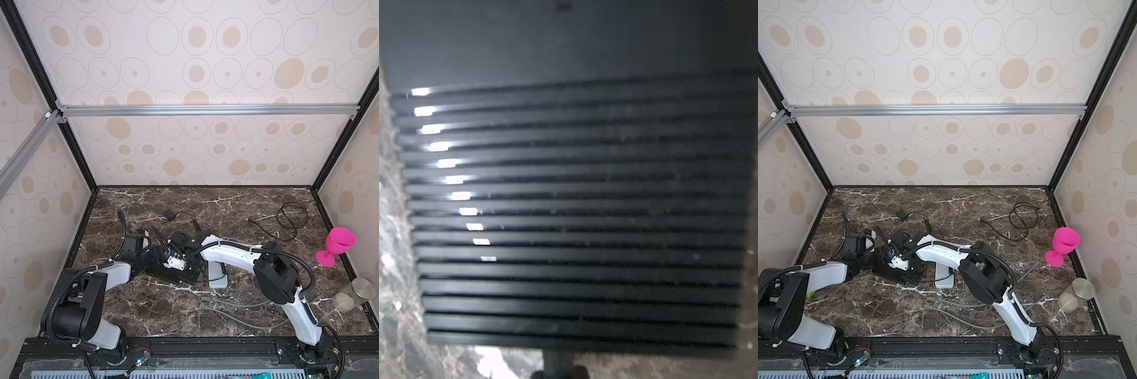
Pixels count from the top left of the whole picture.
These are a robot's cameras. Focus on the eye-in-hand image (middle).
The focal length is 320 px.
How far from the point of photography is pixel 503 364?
105 mm

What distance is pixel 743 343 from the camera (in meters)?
0.094

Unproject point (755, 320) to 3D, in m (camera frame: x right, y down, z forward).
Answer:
(0.054, 0.035, 0.091)

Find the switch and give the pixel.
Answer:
(572, 170)

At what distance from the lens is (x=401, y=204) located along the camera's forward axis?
94 millimetres

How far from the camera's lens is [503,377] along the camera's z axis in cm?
10.7

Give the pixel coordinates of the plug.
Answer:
(553, 359)

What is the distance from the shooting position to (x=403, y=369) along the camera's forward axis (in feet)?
0.365

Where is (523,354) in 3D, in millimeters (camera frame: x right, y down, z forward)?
(-15, 52, 103)

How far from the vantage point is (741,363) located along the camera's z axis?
0.095m

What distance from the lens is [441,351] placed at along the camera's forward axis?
0.107m

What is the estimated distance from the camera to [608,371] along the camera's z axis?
0.332 feet
